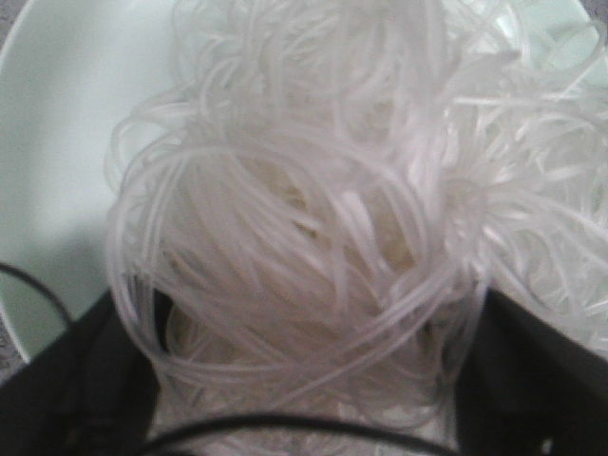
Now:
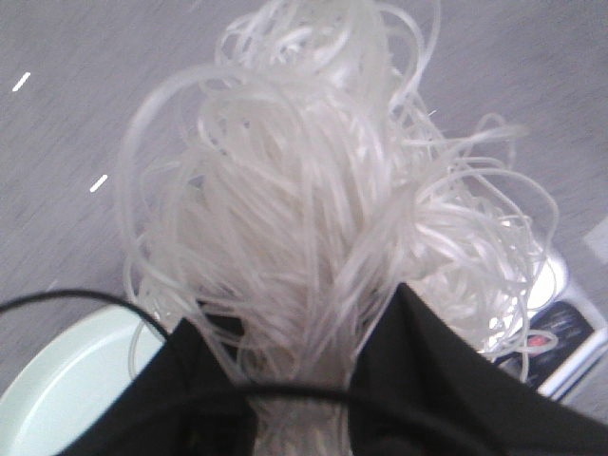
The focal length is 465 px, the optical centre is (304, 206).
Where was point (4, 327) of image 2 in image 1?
out of view
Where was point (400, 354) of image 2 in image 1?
on the gripper
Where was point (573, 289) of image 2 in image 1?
out of view
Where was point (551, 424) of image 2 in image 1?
on the gripper
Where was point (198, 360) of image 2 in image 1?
on the gripper
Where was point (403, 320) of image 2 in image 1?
on the gripper
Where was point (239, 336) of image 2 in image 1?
on the gripper
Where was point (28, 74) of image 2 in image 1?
out of view
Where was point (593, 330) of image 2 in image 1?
out of view
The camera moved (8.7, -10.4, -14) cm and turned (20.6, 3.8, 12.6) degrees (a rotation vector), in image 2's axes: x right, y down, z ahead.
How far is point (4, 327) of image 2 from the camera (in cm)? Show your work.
Match in image 1: out of view, so can't triangulate
Depth by eye ≈ 29.1 cm
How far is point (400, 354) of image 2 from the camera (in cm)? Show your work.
Match in image 1: it moves with the camera, so can't triangulate
Depth by eye ≈ 8.8 cm
